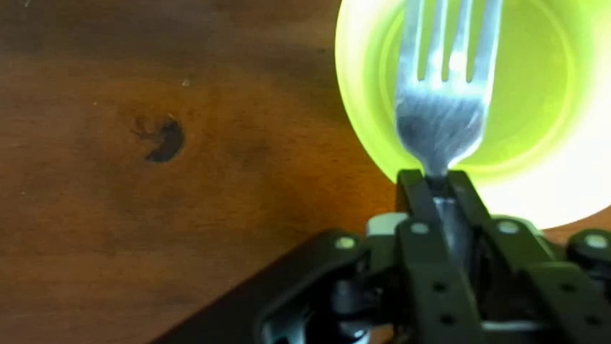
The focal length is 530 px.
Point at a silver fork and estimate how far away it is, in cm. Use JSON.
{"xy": [442, 106], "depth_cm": 17.1}
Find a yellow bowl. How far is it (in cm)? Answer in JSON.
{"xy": [594, 66], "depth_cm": 21.3}
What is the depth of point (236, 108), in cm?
22.3
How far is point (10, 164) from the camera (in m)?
0.219
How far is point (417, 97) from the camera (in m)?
0.171
